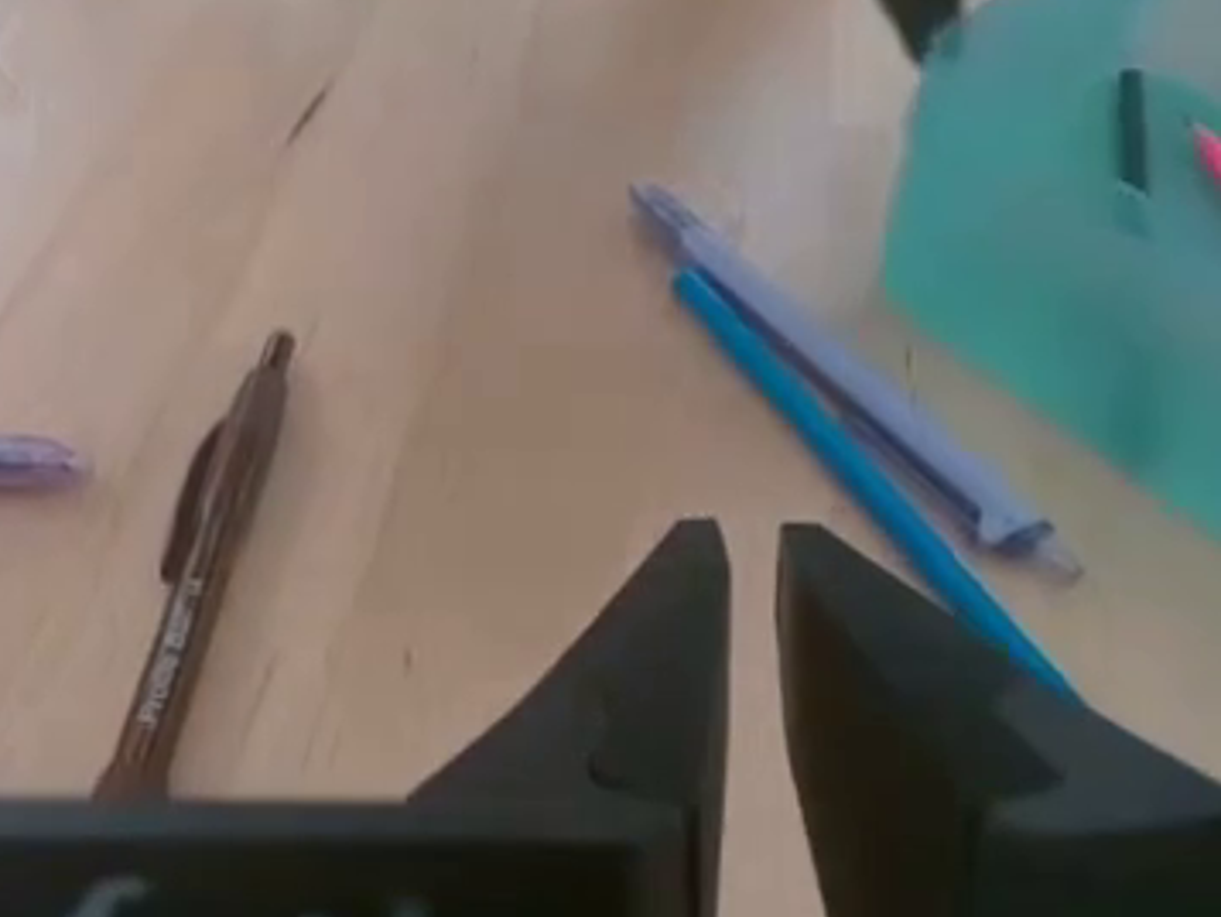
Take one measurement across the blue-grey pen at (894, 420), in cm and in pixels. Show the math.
Real size ~ 14.1 cm
Opposite edges: (644, 185), (1060, 577)
Size in pixels = sqrt((1060 - 644)**2 + (577 - 185)**2) = 572 px
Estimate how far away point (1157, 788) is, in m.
0.061
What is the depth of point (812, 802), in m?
0.090
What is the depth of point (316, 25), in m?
0.327
